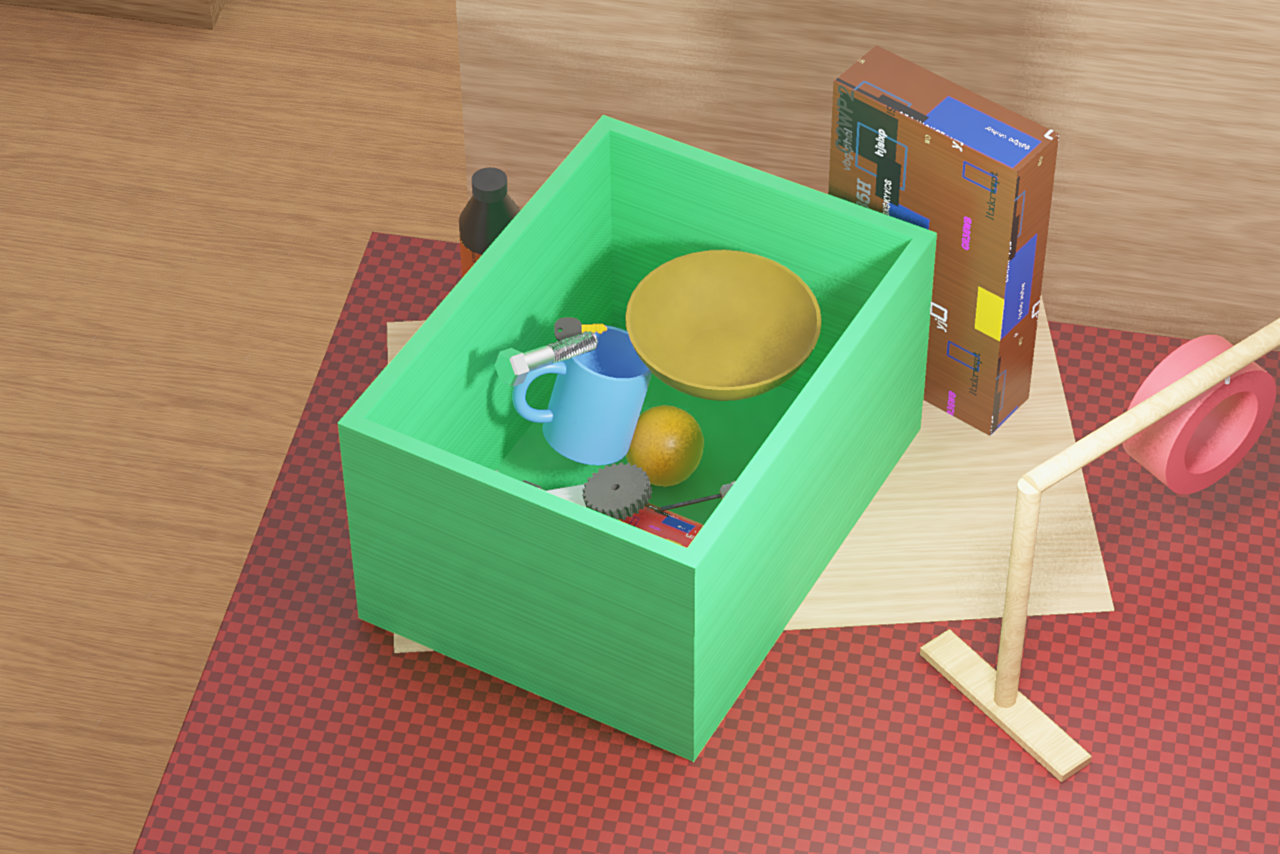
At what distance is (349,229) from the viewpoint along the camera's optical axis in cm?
391.0

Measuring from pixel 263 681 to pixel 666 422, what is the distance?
384 mm

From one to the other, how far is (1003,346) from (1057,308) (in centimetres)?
65.1

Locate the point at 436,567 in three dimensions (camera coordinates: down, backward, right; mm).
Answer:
(106, -2406, -154)

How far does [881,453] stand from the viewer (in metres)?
2.567

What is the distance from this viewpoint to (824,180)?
3148mm

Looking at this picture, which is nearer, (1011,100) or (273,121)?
(1011,100)

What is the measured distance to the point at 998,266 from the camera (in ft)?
8.228

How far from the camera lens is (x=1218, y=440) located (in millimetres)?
2440

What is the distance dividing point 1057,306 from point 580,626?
1000 mm

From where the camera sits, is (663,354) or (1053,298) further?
(1053,298)

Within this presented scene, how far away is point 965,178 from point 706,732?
0.476 metres

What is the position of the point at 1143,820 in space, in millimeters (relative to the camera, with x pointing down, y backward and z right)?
(293, -2363, 375)

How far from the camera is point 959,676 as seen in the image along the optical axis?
2445 mm

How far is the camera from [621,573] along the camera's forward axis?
7.525ft

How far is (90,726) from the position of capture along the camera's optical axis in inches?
132.55

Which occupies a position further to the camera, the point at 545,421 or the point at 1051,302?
the point at 1051,302

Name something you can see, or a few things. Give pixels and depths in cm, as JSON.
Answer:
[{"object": "bolt", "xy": [523, 364], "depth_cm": 244.6}, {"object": "mug", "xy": [592, 400], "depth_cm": 249.8}]
